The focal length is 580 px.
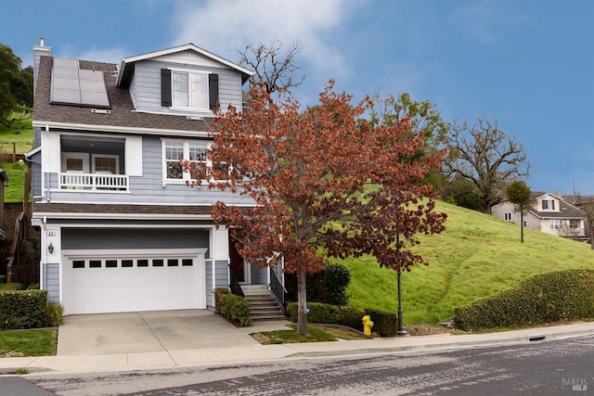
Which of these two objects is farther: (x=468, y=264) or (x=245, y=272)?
(x=468, y=264)

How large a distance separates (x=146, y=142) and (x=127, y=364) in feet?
32.9

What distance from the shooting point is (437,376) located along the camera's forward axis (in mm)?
12406

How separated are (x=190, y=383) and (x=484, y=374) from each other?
246 inches

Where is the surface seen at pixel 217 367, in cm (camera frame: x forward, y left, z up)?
(1355, 185, -395)

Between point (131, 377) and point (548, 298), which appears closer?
point (131, 377)

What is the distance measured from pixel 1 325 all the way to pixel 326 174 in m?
10.7

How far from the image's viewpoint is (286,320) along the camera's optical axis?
20.8 meters

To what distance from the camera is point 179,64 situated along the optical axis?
76.5 feet

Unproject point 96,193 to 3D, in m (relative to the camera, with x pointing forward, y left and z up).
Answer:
(20.83, 7.16, 0.17)

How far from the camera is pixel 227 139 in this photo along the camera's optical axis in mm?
17219

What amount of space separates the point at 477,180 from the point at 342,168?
4957cm

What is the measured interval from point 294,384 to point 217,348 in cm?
504

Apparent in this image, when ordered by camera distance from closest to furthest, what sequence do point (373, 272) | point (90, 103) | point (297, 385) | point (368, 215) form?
point (297, 385)
point (368, 215)
point (90, 103)
point (373, 272)

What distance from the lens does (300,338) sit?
1753cm

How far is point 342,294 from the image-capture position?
22141mm

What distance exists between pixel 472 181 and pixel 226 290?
159ft

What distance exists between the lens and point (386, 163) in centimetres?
1686

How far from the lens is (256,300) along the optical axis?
71.5 ft

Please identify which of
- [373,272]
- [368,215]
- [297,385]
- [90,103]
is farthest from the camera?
[373,272]

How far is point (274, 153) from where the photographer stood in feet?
56.9

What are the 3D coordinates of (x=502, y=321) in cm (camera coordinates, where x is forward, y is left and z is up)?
(2223, -786, -472)

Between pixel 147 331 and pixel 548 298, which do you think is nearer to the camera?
pixel 147 331
